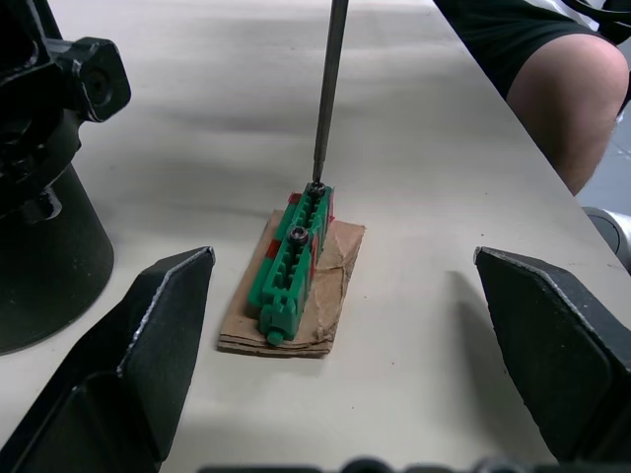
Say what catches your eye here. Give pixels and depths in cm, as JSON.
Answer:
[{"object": "green screw holder", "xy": [293, 264], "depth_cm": 9.7}]

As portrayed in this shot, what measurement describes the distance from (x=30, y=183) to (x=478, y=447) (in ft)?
0.337

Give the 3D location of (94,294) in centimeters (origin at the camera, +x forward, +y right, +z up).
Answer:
(10.1, -5.8, -1.6)

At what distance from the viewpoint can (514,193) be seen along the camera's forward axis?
5.51 inches

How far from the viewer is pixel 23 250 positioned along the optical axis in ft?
0.261

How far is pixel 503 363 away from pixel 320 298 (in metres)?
0.047

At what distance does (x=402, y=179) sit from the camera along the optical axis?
14.6cm

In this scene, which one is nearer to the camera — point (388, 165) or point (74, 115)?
point (74, 115)

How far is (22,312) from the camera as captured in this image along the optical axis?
0.285 ft

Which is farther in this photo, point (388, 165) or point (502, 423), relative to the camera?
point (388, 165)

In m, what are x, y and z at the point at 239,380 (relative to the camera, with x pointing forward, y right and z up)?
(0.093, -0.018, -0.036)

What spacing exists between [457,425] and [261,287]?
0.054m

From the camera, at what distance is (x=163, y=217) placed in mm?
130

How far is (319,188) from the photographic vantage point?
0.111 metres

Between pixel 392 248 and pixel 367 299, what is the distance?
2.1cm

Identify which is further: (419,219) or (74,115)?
(419,219)

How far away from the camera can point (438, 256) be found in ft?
0.390

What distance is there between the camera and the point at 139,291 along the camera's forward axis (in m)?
0.071
